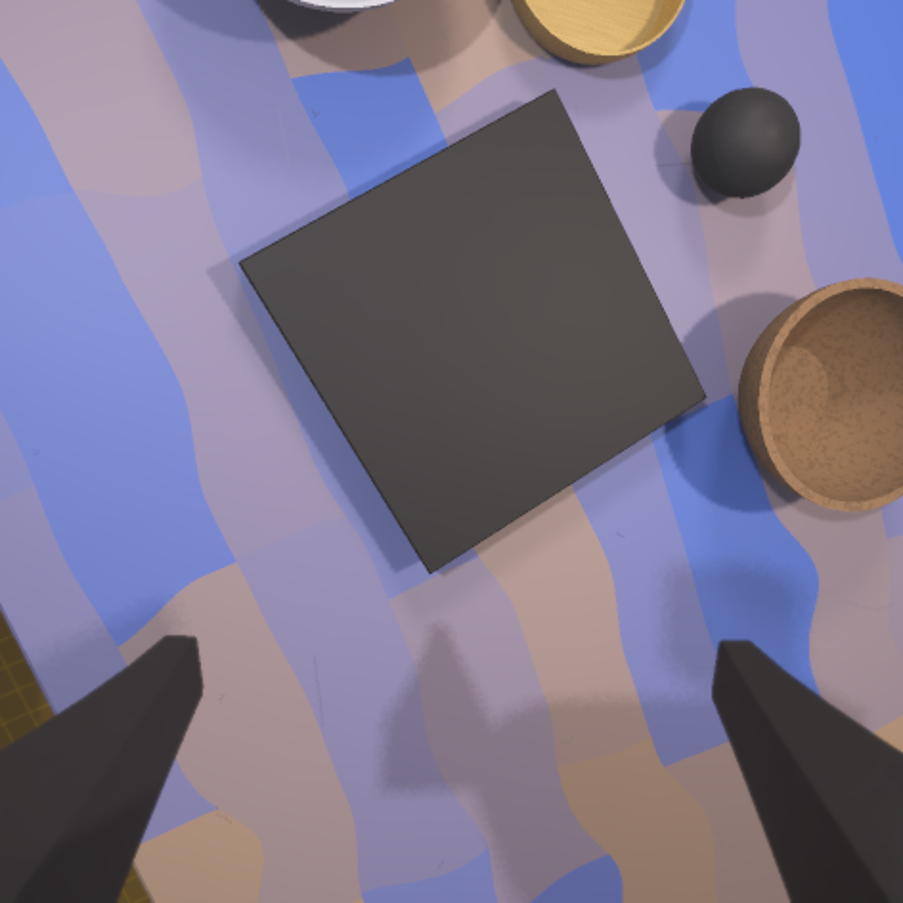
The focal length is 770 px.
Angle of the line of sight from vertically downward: 14 degrees
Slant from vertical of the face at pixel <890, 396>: 27 degrees
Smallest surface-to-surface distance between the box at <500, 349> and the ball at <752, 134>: 4.2 centimeters
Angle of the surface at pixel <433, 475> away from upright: 90 degrees
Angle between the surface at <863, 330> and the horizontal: 62 degrees
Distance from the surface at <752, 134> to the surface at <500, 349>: 12.7 centimeters
